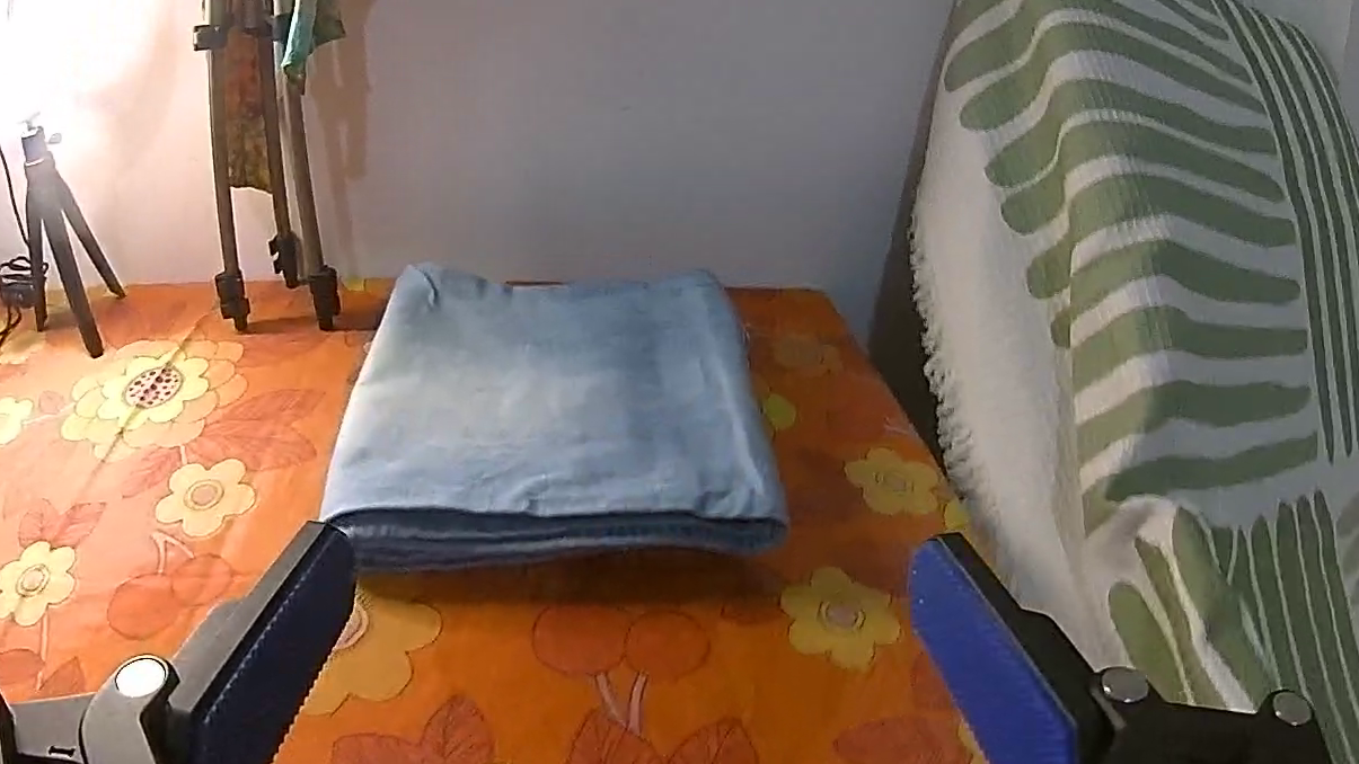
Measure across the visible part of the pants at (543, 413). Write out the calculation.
Actual span ~ 26.1 cm
Edge pixels: (342, 420), (757, 406)
Apparent span = sqrt((757 - 342)**2 + (420 - 406)**2) = 415 px
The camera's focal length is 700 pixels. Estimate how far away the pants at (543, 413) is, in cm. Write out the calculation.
Depth = focal length * actual span / apparent span = 700 * 26.1 / 415 = 44.0 cm
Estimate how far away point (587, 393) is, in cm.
44.6
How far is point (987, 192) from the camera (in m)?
0.467
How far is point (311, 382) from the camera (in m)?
0.500
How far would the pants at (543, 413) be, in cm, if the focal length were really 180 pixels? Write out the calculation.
Depth = focal length * actual span / apparent span = 180 * 26.1 / 415 = 11.3 cm
